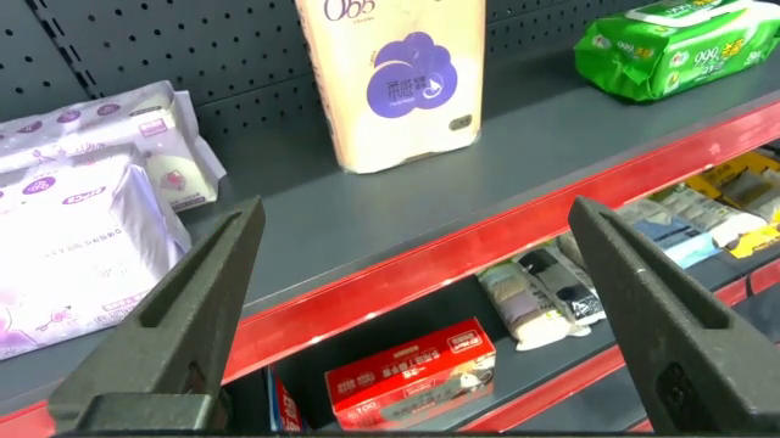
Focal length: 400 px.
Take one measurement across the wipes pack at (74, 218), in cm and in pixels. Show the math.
Physical span ≈ 13.0 cm
Edges: (60, 159), (102, 327)
Span in the image = √((102 − 60)² + (327 − 159)²) = 173 px
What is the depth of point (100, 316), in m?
0.295
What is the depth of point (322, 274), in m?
0.311
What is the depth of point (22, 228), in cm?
24.7
